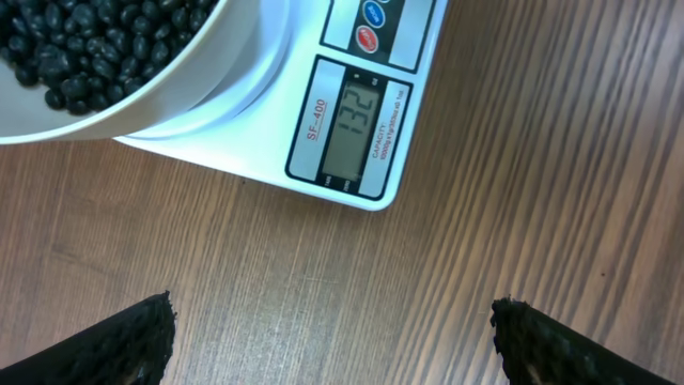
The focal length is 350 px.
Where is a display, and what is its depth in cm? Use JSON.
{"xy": [355, 119], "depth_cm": 18.8}
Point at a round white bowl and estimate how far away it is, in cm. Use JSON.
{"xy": [184, 83], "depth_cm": 11.5}
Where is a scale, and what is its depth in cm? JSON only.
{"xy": [302, 123], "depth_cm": 18.6}
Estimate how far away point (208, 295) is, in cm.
20.8
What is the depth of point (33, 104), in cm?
15.5
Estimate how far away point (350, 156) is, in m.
0.19
